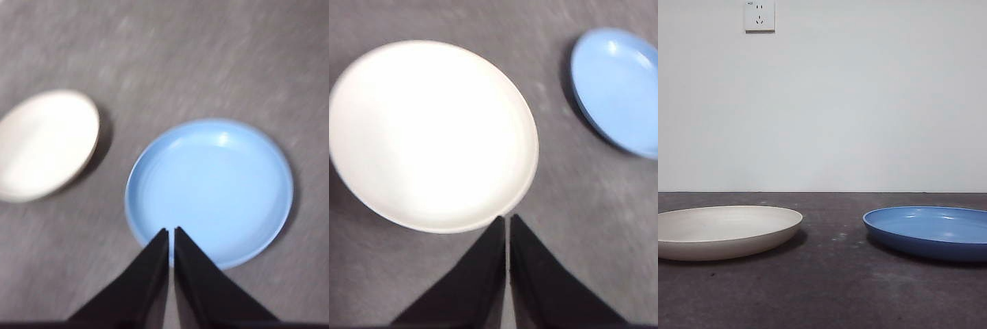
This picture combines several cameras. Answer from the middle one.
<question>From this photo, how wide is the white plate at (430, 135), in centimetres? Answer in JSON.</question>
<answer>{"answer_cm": 20.2}</answer>
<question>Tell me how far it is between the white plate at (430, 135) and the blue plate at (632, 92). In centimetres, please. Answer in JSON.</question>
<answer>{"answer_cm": 30.4}</answer>
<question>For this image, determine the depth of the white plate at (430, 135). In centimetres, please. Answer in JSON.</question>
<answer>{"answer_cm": 36.2}</answer>
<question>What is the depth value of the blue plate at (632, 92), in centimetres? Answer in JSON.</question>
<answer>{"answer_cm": 51.3}</answer>
